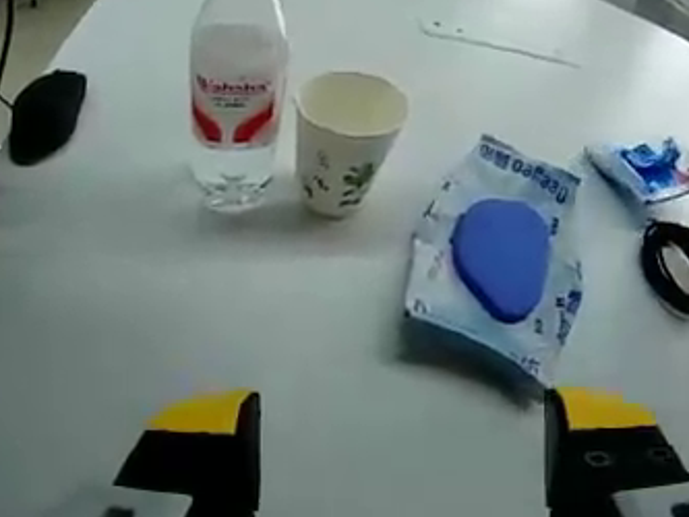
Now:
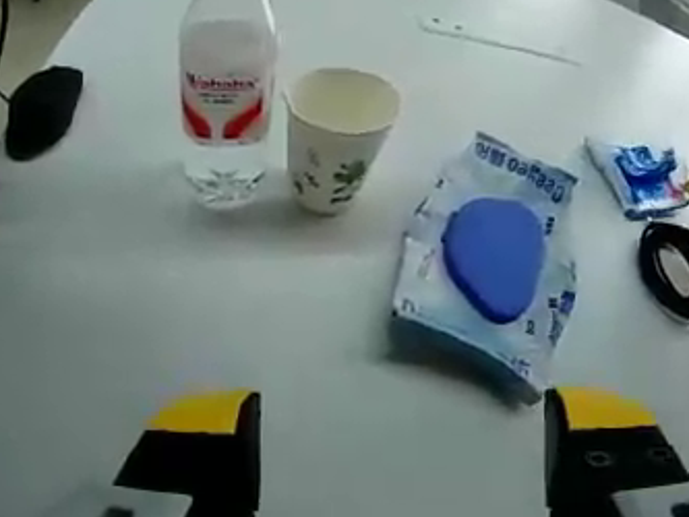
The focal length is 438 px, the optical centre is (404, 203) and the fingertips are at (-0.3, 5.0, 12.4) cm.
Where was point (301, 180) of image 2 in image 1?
[310, 184]
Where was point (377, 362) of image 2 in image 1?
[388, 363]
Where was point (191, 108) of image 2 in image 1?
[201, 112]
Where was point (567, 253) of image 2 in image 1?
[573, 253]
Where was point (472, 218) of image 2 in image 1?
[479, 219]
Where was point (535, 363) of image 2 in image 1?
[544, 362]
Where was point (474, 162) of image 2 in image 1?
[480, 164]
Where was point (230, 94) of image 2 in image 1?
[242, 97]
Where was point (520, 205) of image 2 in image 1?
[525, 206]
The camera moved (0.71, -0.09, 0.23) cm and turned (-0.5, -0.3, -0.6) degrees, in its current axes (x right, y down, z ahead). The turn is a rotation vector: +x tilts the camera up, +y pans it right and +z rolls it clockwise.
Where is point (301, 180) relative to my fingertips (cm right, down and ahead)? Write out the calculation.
In image 1: (310, 184)
Lens distortion: too large to triangulate
Estimated depth ≈ 27.4 cm
Right of the camera ≈ -6.6 cm
Down from the camera ≈ -1.4 cm
Offset = (right, down, depth) − fingertips = (-6.6, -1.4, 27.4) − (-0.3, 5.0, 12.4) = (-6.3, -6.4, 15.0) cm
Would the fingertips close on that exact spot? no
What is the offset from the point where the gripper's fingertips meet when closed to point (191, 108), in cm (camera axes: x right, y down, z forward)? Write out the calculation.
In image 1: (201, 112)
Lens distortion: too large to triangulate
Estimated depth ≈ 20.9 cm
Right of the camera ≈ -11.3 cm
Down from the camera ≈ -5.0 cm
Offset = (right, down, depth) − fingertips = (-11.3, -5.0, 20.9) − (-0.3, 5.0, 12.4) = (-11.0, -10.0, 8.5) cm
Would the fingertips close on that exact spot? no
